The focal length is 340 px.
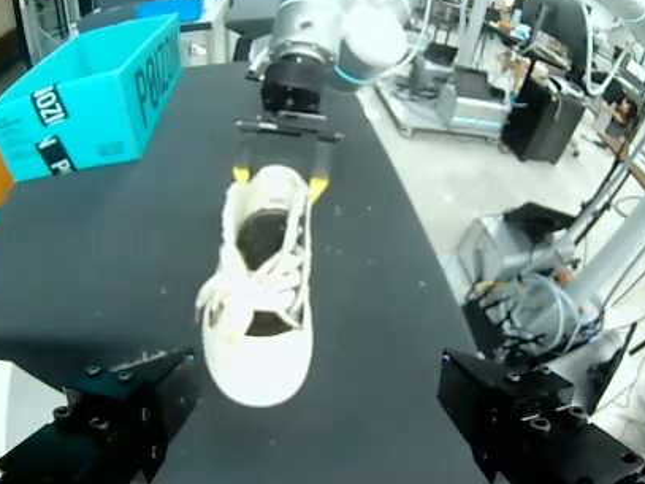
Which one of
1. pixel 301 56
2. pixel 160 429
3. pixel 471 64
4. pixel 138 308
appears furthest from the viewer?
pixel 471 64

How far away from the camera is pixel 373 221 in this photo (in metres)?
0.428

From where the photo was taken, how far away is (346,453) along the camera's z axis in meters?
0.248

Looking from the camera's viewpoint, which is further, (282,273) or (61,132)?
(61,132)

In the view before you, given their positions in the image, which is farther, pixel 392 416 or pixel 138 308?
pixel 138 308

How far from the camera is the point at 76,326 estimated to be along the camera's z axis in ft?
0.931

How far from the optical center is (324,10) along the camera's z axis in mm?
373

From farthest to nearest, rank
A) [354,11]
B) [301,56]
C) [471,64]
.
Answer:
[471,64] → [354,11] → [301,56]

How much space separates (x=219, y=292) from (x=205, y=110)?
1.501 ft

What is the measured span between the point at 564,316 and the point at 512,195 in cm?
108.4

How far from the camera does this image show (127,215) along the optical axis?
39.1 cm

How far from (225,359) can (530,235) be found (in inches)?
45.64

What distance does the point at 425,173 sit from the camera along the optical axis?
1718mm

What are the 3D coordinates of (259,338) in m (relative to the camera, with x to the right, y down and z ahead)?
(-0.049, 0.075, 0.251)

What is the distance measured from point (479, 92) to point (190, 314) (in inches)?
85.59

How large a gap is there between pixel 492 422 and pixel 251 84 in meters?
0.740

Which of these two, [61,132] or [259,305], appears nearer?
[259,305]

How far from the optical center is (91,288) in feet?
1.036

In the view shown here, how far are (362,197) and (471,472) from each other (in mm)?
361

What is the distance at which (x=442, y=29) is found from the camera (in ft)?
10.387

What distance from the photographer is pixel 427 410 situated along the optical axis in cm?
27.8

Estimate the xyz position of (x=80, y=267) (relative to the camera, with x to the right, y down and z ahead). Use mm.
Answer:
(-294, 31, 330)

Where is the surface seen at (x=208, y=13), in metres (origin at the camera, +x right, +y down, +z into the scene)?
(-0.550, -1.113, 1.291)
